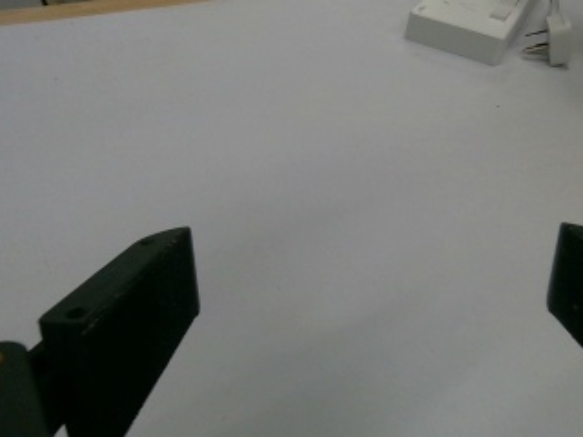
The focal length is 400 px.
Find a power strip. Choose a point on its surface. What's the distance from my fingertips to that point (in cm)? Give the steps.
Where the fingertips would meet: pixel (365, 244), depth ≈ 11.4 cm
Power strip: pixel (467, 28), depth ≈ 33.3 cm
Forward = object depth − fingertip depth = 33.3 − 11.4 = 21.9 cm
Right of the fingertips ≈ 10.5 cm
Down from the fingertips ≈ -16.9 cm
Distance = √(forward² + right² + down²) = √(21.9² + 10.5² + (-16.9)²) = 29.6 cm
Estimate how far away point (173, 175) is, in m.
0.228
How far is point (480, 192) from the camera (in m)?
0.235
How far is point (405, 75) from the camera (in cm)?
32.0
